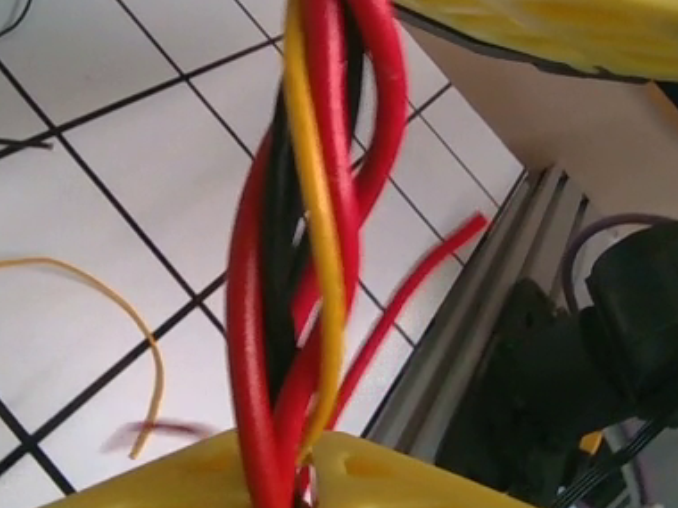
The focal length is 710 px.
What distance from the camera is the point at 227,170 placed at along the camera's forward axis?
37.0 centimetres

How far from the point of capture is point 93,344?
10.59 inches

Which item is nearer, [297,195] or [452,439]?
[297,195]

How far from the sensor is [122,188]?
31.6cm

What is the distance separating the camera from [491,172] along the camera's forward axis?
1.921ft

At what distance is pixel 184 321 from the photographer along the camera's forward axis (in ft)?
1.00

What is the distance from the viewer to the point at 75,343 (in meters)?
0.26

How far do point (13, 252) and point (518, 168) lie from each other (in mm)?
462

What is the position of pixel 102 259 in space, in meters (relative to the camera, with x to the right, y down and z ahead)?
(-0.099, 0.002, 0.290)

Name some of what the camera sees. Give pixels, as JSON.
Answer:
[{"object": "twisted cables", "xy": [316, 132]}]

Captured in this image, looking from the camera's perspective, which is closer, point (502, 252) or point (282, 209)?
point (282, 209)

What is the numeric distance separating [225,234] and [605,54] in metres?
0.28

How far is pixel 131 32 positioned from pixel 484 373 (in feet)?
0.92

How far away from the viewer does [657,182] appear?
0.67 m

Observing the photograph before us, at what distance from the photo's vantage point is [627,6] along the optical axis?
0.201 feet

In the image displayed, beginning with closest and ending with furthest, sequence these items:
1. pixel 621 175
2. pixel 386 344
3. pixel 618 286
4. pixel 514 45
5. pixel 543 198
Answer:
pixel 514 45 < pixel 618 286 < pixel 386 344 < pixel 543 198 < pixel 621 175

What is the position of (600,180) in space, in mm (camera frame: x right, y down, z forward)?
(245, -70, 685)

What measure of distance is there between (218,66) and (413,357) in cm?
20.2
